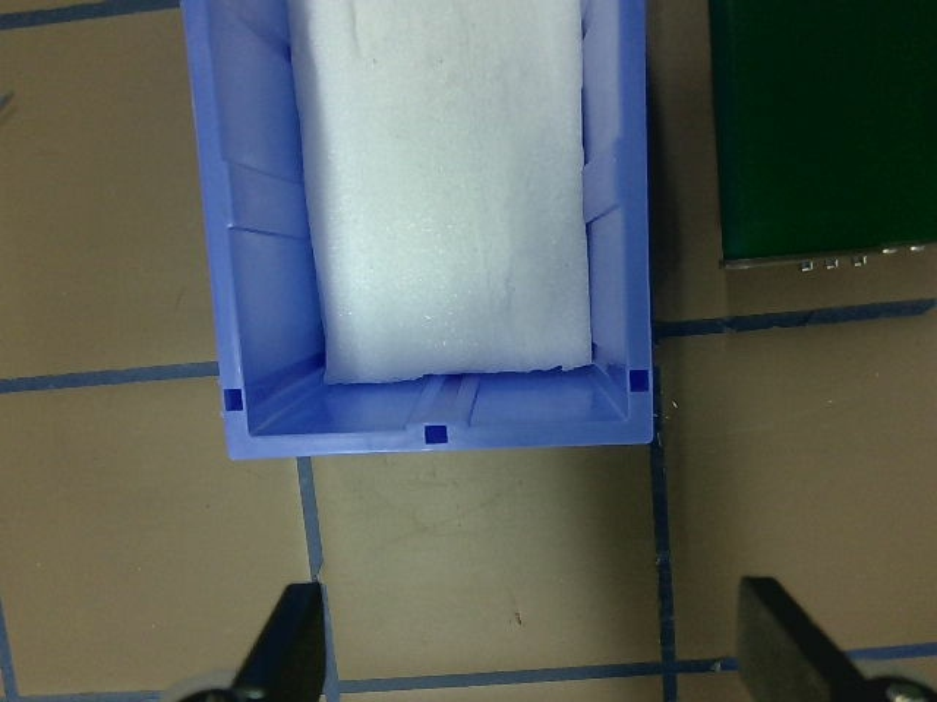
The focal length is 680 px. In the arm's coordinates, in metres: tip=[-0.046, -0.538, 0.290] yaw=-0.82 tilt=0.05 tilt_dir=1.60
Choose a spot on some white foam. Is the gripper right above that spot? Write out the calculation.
White foam: pixel (441, 110)
Spot straight below the gripper: (513, 447)
Gap right in the picture ~ -0.039 m
Gap up in the picture ~ 0.181 m
Picture right, in the arm's axes = (cos(yaw), sin(yaw)) = (cos(-0.82), sin(-0.82)) = (0.682, -0.731)
Picture up, in the arm's axes = (-sin(yaw), cos(yaw)) = (0.731, 0.682)
Move = gap right * picture right + gap up * picture up = -0.039 * (0.682, -0.731) + 0.181 * (0.731, 0.682) = (0.106, 0.152) m
New position = tip + move = (-0.046, -0.538) + (0.106, 0.152) = (0.060, -0.386) m
Distance to move = sqrt(0.106**2 + 0.152**2) = 0.185 m
Lined up (within 0.02 m)? 0.185 >= 0.02, so no
